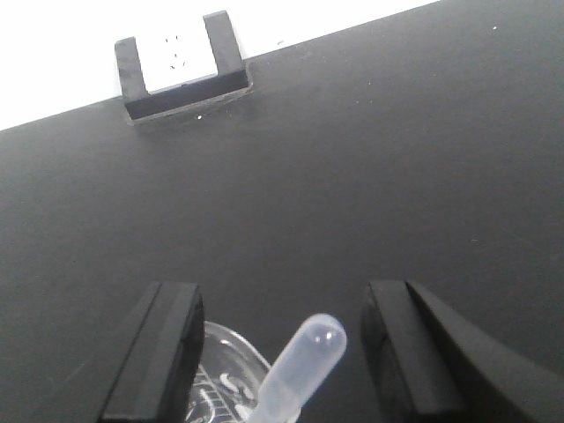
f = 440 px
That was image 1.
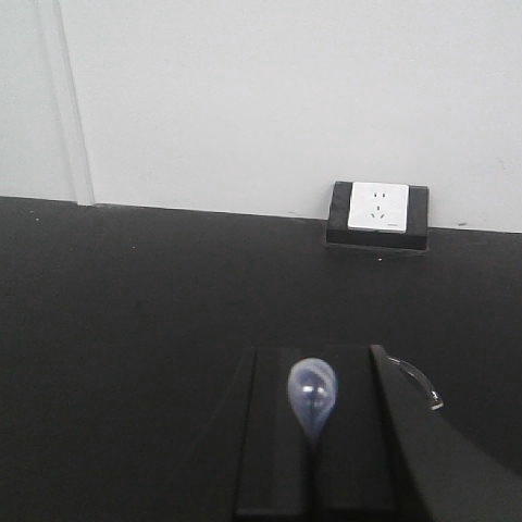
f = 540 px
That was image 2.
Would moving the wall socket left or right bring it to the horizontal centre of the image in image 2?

Left

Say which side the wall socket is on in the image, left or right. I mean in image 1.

Left

